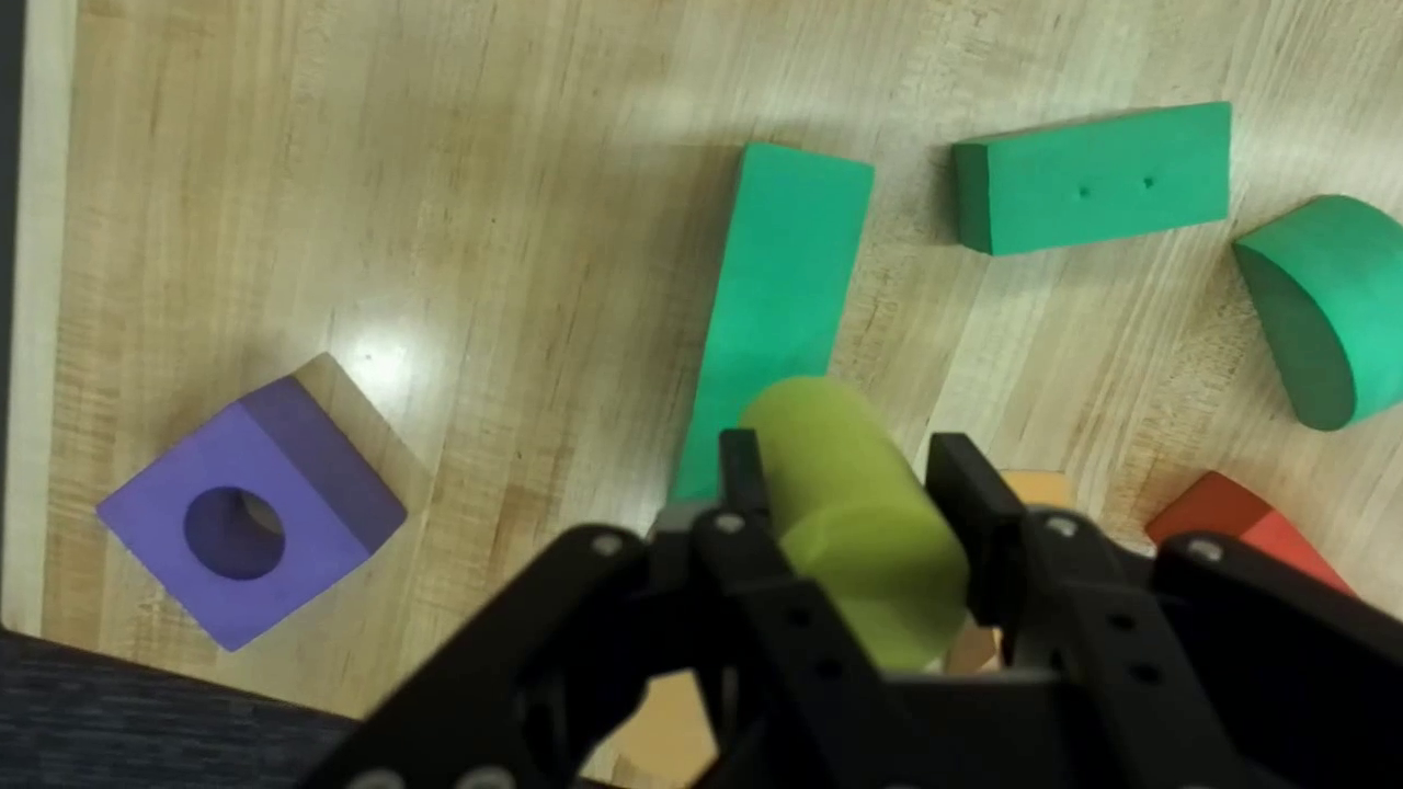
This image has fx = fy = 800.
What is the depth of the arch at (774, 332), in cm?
23.0
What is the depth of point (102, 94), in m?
0.302
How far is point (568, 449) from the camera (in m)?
0.329
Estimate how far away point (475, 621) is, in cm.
10.0
